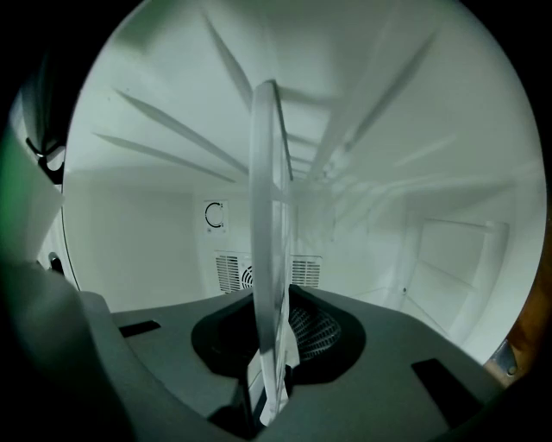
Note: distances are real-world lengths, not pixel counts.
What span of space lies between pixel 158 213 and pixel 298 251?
0.241 metres

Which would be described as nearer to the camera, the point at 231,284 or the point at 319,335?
the point at 319,335

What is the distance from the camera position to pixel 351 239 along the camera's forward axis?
199 millimetres

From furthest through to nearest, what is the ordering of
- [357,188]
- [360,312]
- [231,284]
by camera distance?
[231,284], [357,188], [360,312]

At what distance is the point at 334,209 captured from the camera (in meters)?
0.197

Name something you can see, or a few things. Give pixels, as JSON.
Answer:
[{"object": "shelf", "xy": [269, 199]}]

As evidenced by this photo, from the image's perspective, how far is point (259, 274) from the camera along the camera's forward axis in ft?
0.201

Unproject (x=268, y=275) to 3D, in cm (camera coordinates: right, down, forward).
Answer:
(-0.4, 2.8, 6.2)

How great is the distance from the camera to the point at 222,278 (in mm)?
233

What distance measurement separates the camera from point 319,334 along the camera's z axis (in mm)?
66

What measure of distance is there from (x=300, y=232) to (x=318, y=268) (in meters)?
0.070

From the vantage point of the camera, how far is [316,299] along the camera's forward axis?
0.078 meters

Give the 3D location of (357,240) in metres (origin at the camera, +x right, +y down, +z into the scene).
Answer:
(0.135, 0.034, 0.198)

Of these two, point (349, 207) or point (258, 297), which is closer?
point (258, 297)

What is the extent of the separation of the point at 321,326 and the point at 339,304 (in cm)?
1.8

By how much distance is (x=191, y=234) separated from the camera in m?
0.228

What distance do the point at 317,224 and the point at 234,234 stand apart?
14.2 cm

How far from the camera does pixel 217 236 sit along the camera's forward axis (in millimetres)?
224
